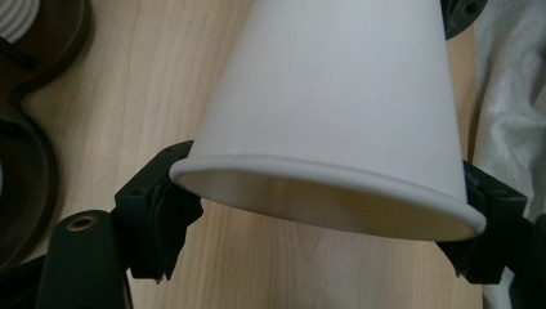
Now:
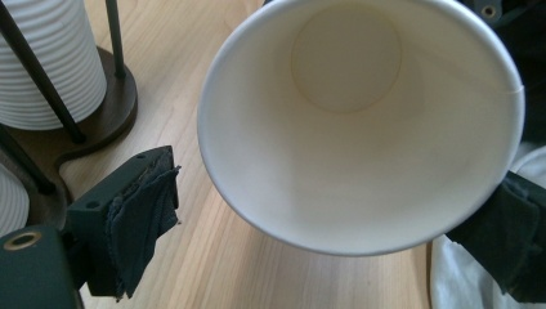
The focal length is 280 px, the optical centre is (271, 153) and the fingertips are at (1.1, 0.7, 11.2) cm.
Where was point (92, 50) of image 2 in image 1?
out of view
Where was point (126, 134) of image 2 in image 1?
[89, 46]
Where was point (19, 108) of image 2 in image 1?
out of view
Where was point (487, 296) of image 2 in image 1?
[538, 176]
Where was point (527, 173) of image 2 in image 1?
out of view
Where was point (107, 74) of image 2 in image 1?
out of view
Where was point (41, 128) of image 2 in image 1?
out of view
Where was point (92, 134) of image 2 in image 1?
[42, 54]
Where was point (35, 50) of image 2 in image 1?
out of view
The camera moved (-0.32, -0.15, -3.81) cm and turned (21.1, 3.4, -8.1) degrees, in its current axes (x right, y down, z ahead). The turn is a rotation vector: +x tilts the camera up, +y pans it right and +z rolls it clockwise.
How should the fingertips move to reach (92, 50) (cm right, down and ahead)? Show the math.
In image 1: out of view, so can't triangulate
Depth: about 17.8 cm
Right of the camera: about -11.6 cm
Down from the camera: about -6.6 cm
From the fingertips = (right, down, depth) - fingertips = (-11.6, -6.6, 17.8) - (1.1, 0.7, 11.2) = (-12.7, -7.3, 6.6) cm
Between the fingers? no
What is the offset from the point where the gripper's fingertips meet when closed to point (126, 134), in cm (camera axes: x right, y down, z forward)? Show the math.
In image 1: (89, 46)
Lens distortion: small
Without the rotation = (89, 46) rotated by (-21.1, -3.4, 8.1) degrees = (90, 128)
Parallax in x = 90 - 126 = -36 px
Pixels from centre = 90 - 271 = -181 px
Depth = (focal length * move right - pixels from centre * move ahead) / parallax = (280 * (-0.32) - (-181) * (-3.81)) / (-36) = (-89.6 - 689.61) / (-36) = -779.21 / (-36) = 21.6 cm
Right of the camera = (x - centre x) * depth / focal length = (126 - 271) * 21.6 / 280 = -11.2 cm
Down from the camera = (y - centre y) * depth / focal length = (134 - 153) * 21.6 / 280 = -1.5 cm
From the fingertips = (right, down, depth) - fingertips = (-11.2, -1.5, 21.6) - (1.1, 0.7, 11.2) = (-12.3, -2.2, 10.4) cm
Between the fingers? no
